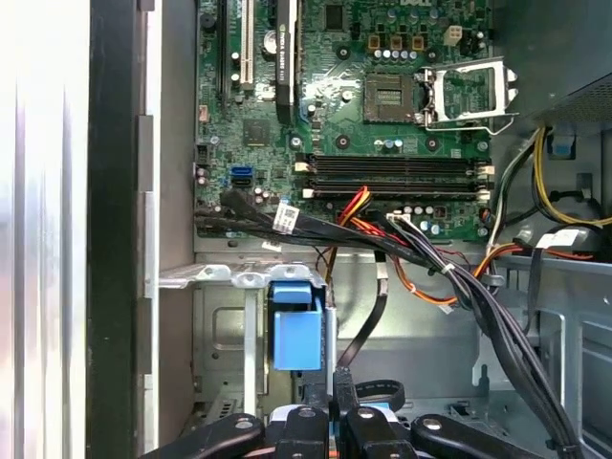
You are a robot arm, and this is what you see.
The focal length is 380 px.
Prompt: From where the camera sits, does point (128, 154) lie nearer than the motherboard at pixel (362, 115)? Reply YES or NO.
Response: YES

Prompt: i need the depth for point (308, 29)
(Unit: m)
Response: 0.313

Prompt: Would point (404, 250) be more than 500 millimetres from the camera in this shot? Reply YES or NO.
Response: NO

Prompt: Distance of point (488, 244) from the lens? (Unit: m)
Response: 0.305

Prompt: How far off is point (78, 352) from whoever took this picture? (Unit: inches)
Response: 12.6

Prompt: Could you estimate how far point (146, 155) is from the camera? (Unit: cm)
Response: 15.7

